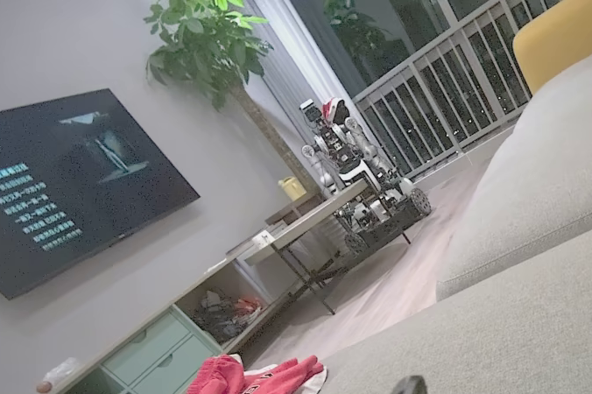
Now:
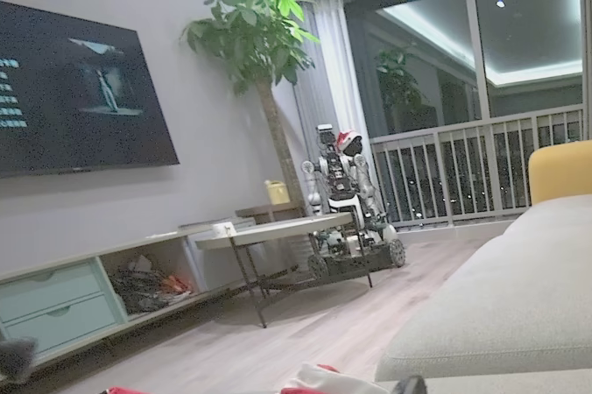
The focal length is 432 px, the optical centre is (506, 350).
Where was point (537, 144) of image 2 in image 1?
[515, 26]
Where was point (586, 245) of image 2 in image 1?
out of view
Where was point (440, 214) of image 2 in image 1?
[447, 146]
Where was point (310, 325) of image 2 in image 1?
[370, 297]
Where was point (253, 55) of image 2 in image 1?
[215, 63]
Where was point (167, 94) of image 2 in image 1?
[161, 136]
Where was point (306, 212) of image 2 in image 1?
[324, 196]
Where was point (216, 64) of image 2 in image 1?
[188, 87]
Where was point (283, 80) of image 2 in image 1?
[251, 76]
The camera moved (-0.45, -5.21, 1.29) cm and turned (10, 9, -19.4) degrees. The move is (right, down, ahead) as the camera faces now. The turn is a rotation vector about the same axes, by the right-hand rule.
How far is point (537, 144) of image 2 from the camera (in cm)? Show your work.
Same point in image 1: (515, 26)
Lens distortion: too large to triangulate
Depth: about 384.0 cm
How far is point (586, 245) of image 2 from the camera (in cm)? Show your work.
Same point in image 1: out of view, so can't triangulate
Depth: about 120.6 cm
